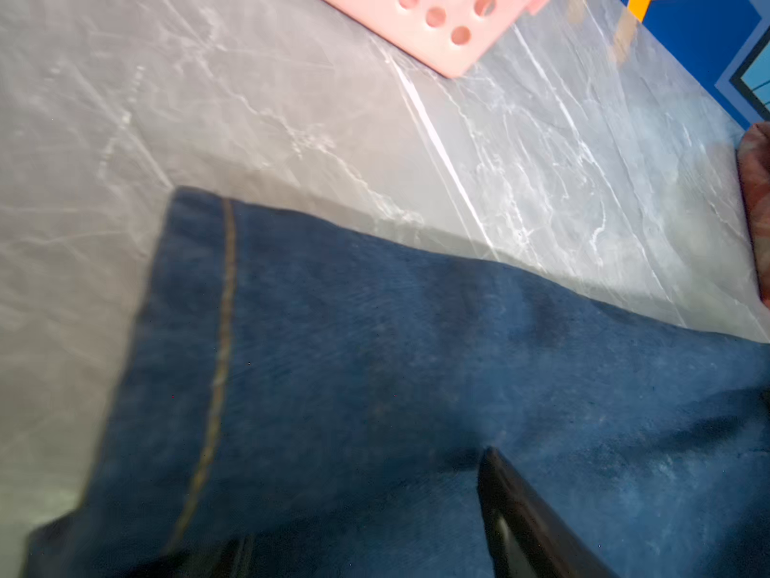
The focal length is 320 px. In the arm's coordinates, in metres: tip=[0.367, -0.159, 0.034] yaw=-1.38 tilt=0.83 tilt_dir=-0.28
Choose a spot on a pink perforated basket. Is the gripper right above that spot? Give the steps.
Pink perforated basket: pixel (445, 31)
Where the gripper would land: (340, 454)
Offset right in the picture ≈ 0.036 m
Offset up in the picture ≈ 0.167 m
Picture right, in the arm's axes = (cos(yaw), sin(yaw)) = (cos(-1.38), sin(-1.38)) = (0.190, -0.982)
Picture up, in the arm's axes = (-sin(yaw), cos(yaw)) = (0.982, 0.190)
Move = offset right · picture right + offset up · picture up = 0.036 · (0.190, -0.982) + 0.167 · (0.982, 0.190) = (0.171, -0.004) m
Goal = tip + move = (0.367, -0.159) + (0.171, -0.004) = (0.538, -0.163) m
Distance to move = √(0.171² + (-0.004)²) = 0.171 m
Lined up (within 0.02 m)? 0.171 ≥ 0.02, so no
